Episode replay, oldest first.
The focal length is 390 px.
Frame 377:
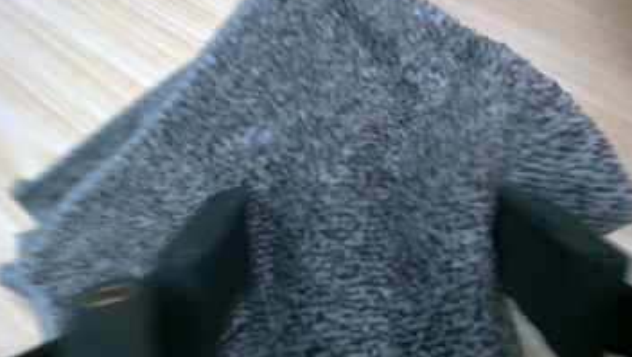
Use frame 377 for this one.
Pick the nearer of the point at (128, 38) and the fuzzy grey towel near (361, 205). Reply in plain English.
Going with the fuzzy grey towel near (361, 205).
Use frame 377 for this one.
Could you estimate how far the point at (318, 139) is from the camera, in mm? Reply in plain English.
About 112 millimetres.
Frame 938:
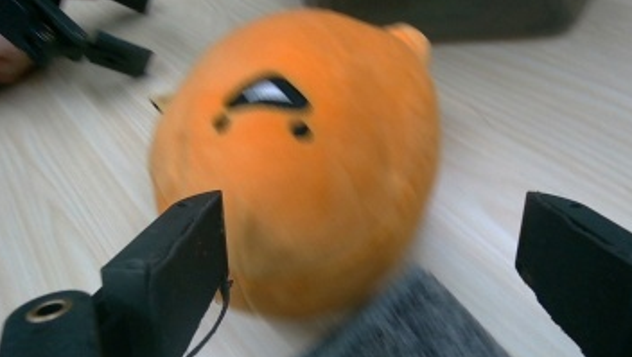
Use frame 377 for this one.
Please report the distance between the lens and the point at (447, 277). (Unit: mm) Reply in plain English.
Its depth is about 89 millimetres.
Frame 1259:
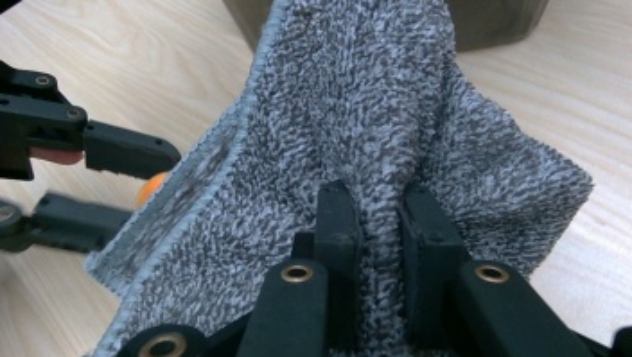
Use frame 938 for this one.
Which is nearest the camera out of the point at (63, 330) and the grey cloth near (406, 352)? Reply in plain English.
Should be the point at (63, 330).
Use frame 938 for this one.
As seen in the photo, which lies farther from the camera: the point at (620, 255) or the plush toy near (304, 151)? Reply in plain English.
The plush toy near (304, 151), it's more distant.
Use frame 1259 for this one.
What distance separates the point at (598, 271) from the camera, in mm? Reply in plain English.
173 millimetres or so.
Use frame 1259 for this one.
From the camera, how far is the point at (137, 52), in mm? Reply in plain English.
Roughly 340 millimetres.
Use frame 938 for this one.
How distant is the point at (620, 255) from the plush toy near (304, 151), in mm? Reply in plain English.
It's about 95 millimetres.
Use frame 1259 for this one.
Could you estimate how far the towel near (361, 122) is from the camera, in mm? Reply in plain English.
About 100 millimetres.
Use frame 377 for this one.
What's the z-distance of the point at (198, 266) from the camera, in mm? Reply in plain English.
Roughly 65 millimetres from the viewpoint.
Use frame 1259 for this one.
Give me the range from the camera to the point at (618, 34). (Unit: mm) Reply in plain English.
Somewhere near 241 millimetres.
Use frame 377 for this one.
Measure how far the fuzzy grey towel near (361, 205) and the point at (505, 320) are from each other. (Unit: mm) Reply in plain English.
It comes to 43 millimetres.
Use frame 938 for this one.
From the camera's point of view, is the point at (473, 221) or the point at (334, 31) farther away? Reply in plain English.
That's the point at (473, 221).
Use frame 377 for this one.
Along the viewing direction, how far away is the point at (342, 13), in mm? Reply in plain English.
Close to 127 millimetres.
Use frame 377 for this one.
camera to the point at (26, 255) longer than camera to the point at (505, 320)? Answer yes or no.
yes
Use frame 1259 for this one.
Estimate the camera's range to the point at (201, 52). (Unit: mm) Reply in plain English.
I'd estimate 320 millimetres.
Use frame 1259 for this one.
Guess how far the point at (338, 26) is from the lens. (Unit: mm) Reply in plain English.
It's 110 millimetres away.
